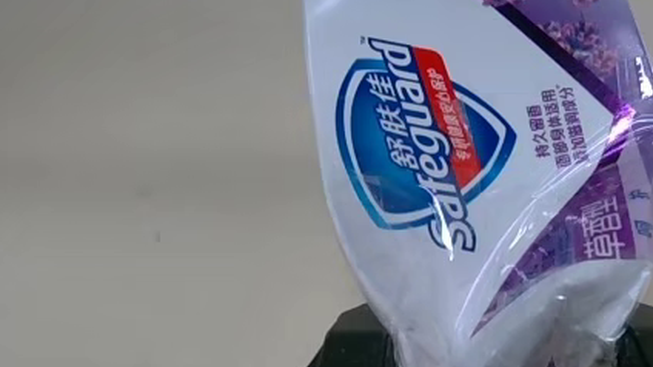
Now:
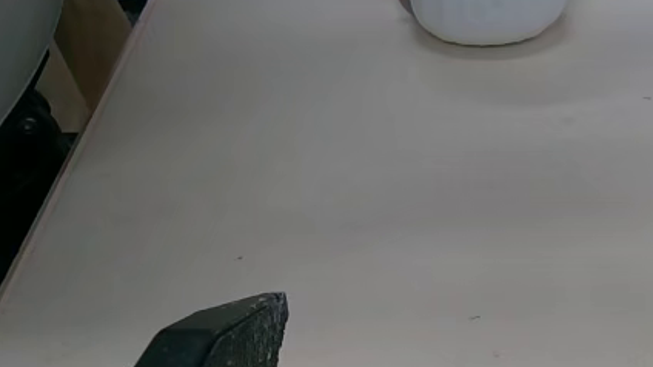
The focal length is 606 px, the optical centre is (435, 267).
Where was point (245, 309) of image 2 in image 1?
on the gripper
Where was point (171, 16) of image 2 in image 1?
out of view
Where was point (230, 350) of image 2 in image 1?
on the gripper
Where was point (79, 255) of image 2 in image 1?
out of view
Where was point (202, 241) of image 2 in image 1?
out of view
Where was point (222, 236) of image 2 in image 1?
out of view
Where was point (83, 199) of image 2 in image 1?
out of view
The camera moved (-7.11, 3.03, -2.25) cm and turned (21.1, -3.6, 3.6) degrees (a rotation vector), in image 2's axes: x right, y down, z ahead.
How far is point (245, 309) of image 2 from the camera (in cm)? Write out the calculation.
Same point in image 1: it moves with the camera, so can't triangulate
Depth by eye ≈ 8.7 cm
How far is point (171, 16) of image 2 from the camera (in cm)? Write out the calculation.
Same point in image 1: out of view, so can't triangulate
Depth by eye ≈ 29.1 cm
